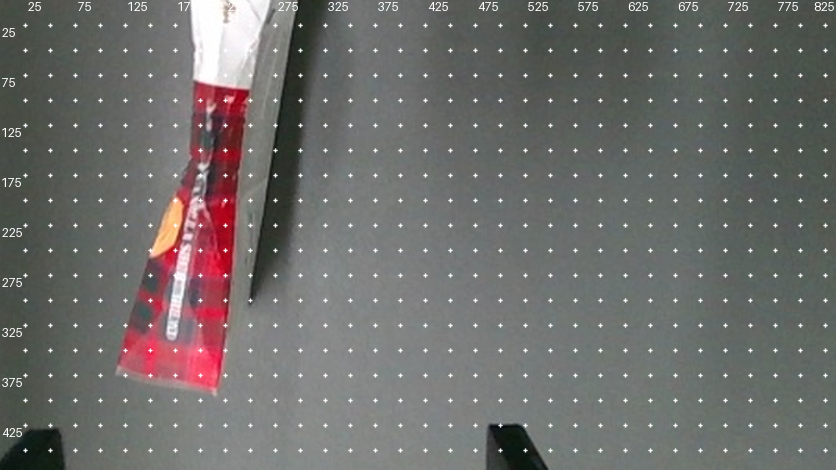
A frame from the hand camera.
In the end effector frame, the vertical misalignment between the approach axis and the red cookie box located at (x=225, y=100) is 0.072 metres up.
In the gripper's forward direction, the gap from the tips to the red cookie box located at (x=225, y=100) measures 0.105 metres.
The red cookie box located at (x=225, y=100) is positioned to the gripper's left.
